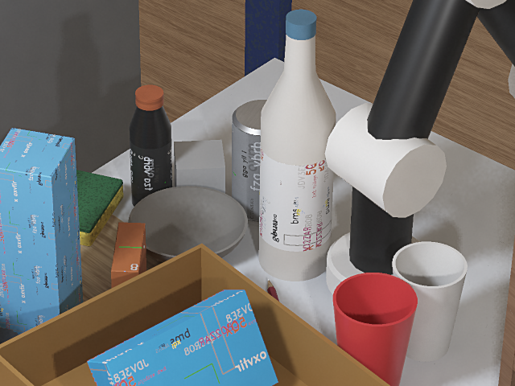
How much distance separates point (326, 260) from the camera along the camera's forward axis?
2.121 metres

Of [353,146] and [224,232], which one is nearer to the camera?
[353,146]

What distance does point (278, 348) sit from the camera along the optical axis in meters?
1.992

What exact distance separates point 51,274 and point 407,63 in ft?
1.321

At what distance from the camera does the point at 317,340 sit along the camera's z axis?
1929mm

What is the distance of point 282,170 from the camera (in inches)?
79.96

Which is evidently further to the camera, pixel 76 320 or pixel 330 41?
pixel 330 41

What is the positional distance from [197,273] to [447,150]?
401mm

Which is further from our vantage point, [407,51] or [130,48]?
[130,48]

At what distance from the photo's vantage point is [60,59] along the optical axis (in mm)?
2529

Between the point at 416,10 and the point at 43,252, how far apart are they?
429 millimetres

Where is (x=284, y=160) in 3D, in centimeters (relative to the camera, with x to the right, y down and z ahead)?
(2.7, -3.3, 202.3)

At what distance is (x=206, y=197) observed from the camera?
2.186 metres

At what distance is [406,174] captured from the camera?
6.480ft

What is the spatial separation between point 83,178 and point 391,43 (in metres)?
1.930

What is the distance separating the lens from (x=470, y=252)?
215.6 centimetres

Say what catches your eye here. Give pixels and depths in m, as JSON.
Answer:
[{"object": "box", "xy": [38, 229], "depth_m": 1.934}]

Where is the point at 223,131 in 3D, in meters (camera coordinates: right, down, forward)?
(-0.040, -0.071, 2.333)
